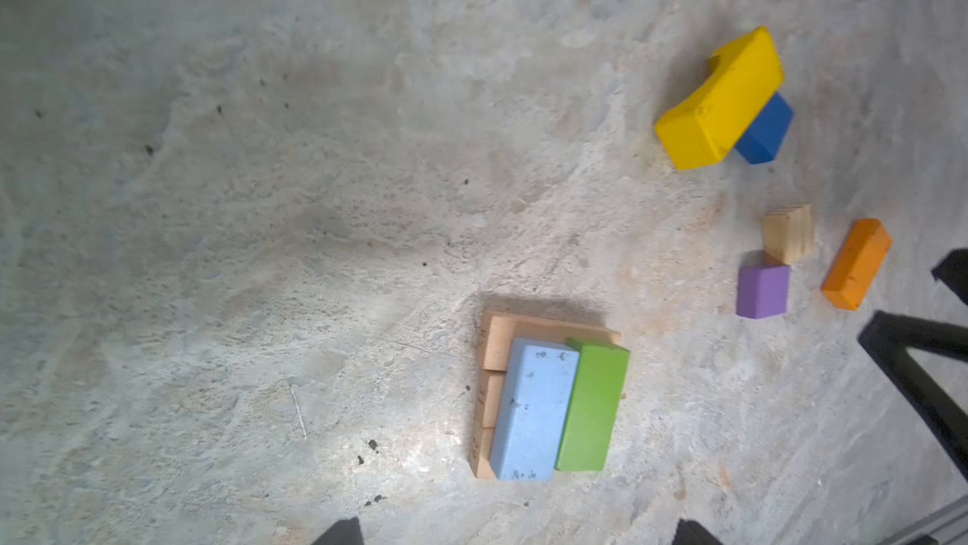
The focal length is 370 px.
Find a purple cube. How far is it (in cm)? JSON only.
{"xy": [763, 280], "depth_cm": 23.7}
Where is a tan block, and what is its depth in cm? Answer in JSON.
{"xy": [789, 224], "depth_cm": 23.7}
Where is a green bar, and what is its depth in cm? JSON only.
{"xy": [602, 358], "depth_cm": 18.0}
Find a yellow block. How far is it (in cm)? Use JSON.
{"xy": [703, 126], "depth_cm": 18.0}
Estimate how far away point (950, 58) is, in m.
0.292
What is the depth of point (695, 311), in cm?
24.0
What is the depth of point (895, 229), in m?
0.309
